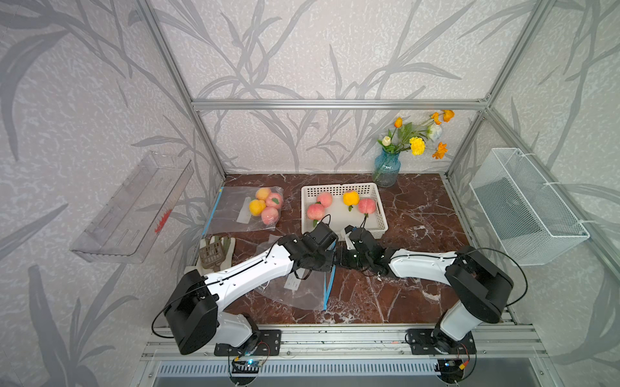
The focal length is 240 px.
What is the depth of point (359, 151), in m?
1.179
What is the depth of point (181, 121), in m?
0.938
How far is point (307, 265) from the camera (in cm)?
59.0
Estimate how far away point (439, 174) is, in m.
1.246
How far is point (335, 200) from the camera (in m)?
1.113
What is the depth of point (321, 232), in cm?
63.4
